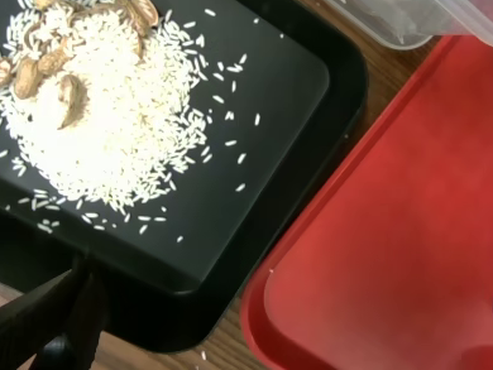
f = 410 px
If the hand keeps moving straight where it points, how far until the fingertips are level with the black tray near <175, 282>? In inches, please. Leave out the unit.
4.4
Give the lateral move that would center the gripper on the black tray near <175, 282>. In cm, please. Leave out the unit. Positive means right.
-7.4
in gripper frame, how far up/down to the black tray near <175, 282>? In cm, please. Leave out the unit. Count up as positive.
-11.0
